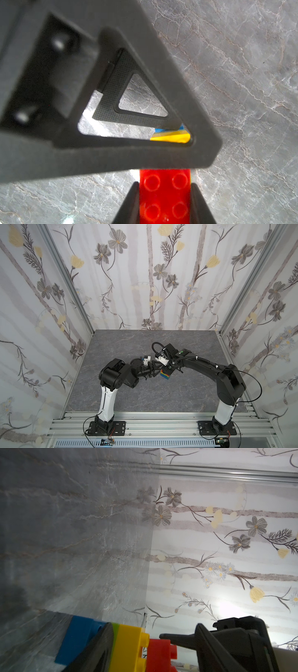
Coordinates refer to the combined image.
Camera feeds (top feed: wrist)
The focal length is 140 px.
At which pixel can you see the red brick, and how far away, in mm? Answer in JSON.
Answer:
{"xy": [164, 206], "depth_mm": 80}

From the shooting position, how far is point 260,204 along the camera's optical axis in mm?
165

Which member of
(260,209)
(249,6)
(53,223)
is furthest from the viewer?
(53,223)

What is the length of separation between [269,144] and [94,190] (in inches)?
8.96

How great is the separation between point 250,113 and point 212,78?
0.06m

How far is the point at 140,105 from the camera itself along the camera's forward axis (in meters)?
0.17

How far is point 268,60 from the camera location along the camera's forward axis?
14.6cm

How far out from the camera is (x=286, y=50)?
0.14 metres

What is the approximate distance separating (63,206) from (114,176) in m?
0.08

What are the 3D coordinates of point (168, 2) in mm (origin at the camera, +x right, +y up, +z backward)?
(22, 113, -153)

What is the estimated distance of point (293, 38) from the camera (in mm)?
141

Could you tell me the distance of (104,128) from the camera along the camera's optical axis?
0.580 feet

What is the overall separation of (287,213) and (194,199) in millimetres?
198

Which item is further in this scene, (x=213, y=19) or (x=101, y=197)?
(x=101, y=197)

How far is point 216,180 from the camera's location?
16.8 centimetres

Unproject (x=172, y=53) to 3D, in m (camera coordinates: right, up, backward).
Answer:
(0.028, 0.063, -0.158)

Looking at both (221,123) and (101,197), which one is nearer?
(221,123)

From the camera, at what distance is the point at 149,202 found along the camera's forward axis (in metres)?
0.08
